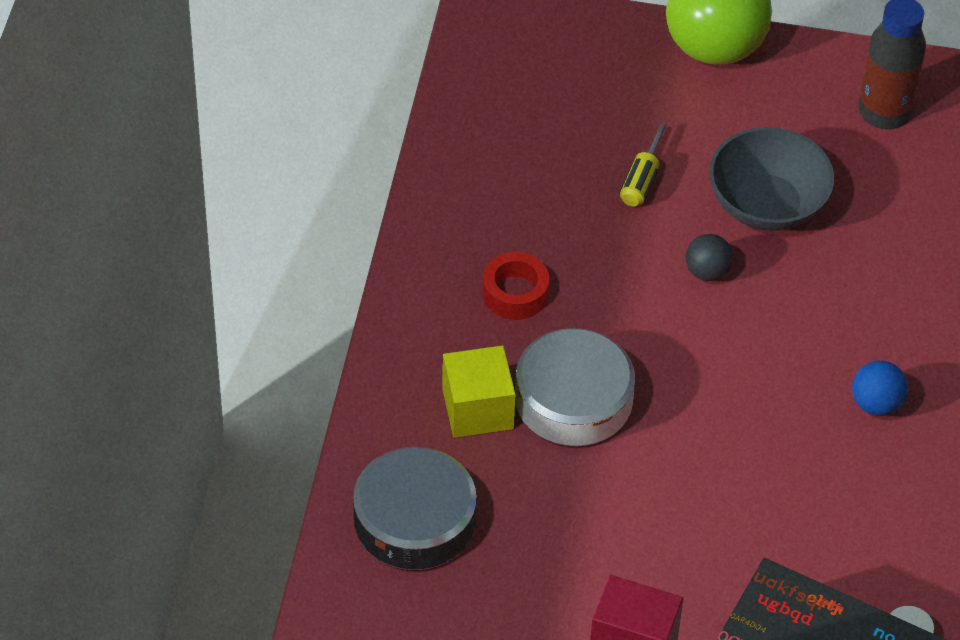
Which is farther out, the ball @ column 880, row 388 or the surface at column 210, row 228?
the surface at column 210, row 228
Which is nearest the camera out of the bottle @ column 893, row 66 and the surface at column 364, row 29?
the bottle @ column 893, row 66
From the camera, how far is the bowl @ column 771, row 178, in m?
2.30 metres
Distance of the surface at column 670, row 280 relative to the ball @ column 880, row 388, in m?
0.19 metres
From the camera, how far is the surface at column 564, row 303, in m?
2.23 metres
